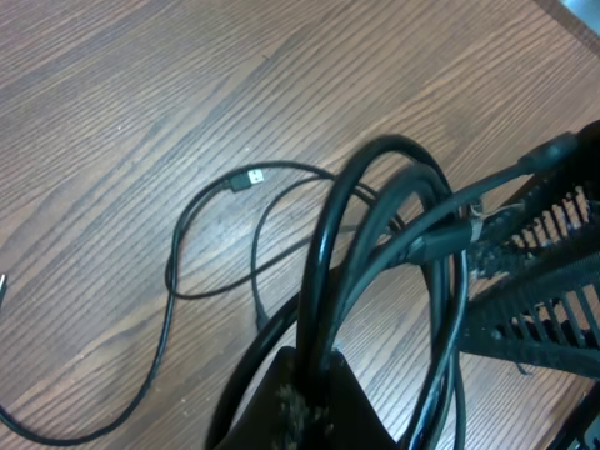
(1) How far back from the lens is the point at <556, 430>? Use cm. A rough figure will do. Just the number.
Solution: 41
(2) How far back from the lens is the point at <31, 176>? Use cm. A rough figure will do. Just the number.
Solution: 34
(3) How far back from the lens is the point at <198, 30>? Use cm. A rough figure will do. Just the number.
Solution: 39
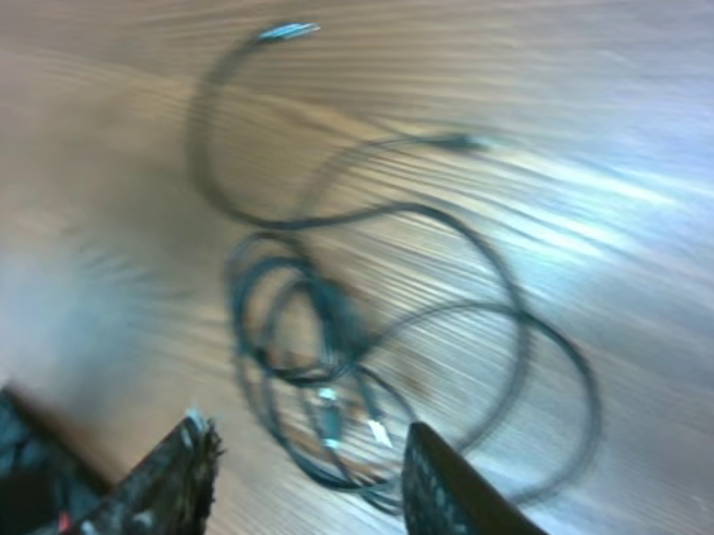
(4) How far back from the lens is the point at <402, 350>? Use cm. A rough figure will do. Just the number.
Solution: 31
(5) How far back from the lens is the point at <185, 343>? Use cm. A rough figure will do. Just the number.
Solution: 39
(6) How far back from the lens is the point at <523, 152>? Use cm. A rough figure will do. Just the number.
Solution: 27
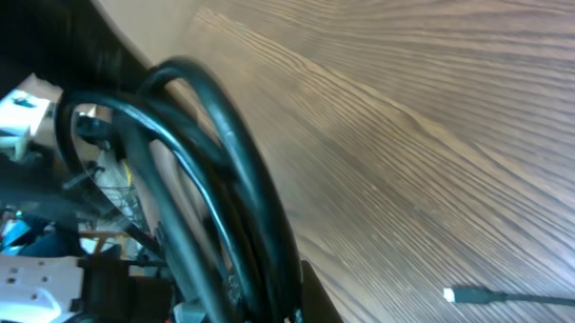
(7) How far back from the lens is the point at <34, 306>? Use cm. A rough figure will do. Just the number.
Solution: 35
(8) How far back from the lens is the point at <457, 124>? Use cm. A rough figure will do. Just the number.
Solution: 30
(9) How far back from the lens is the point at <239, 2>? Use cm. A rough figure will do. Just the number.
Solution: 69
